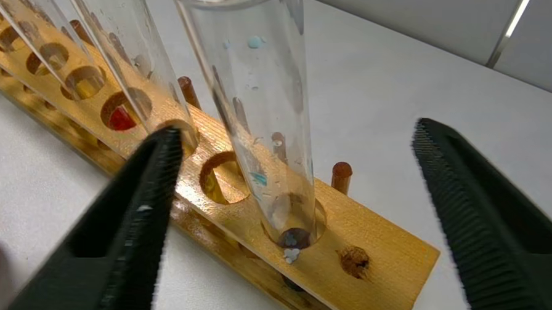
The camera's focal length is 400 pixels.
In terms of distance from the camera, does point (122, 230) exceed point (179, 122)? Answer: no
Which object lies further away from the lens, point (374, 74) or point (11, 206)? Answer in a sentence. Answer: For point (374, 74) versus point (11, 206), the deeper object is point (374, 74).
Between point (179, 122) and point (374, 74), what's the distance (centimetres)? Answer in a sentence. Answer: The 3D distance between point (179, 122) and point (374, 74) comes to 18.3 centimetres.
